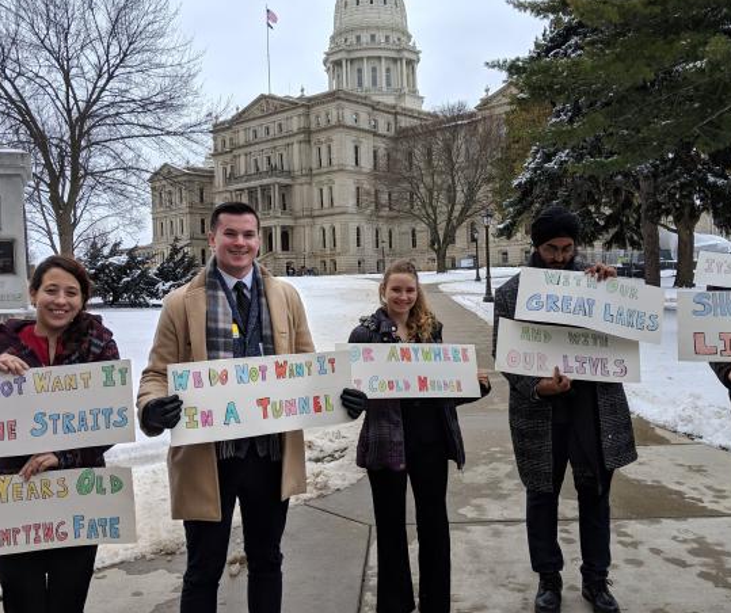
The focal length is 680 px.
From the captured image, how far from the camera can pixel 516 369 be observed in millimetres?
3774

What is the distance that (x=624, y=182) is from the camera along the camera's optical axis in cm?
2014

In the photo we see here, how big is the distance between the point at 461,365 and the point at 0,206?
12.5 meters

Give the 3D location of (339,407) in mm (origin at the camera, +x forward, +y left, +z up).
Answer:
(3417, 128, -505)

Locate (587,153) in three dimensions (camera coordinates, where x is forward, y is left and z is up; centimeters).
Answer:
(1880, -626, 429)

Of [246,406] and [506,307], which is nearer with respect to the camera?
[246,406]

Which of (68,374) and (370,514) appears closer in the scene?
(68,374)

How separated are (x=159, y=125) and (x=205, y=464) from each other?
24889 mm

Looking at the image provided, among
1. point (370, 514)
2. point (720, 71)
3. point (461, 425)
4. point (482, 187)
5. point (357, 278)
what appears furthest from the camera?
point (482, 187)

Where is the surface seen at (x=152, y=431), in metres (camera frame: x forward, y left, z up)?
(2.93, 0.91, -0.53)

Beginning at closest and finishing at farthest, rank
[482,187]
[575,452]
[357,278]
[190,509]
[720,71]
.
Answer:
1. [190,509]
2. [575,452]
3. [720,71]
4. [357,278]
5. [482,187]

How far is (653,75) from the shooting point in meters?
10.2

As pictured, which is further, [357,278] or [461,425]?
[357,278]

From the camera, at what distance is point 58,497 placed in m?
3.06

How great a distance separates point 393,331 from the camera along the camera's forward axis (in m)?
3.78

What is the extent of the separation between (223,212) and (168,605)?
2376mm

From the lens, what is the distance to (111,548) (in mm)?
4806

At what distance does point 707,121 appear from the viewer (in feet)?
37.2

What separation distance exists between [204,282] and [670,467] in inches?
198

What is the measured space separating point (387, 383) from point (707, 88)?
10538 mm

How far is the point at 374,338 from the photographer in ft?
12.4

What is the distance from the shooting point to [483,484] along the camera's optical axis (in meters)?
6.08

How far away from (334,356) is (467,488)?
3.12 m
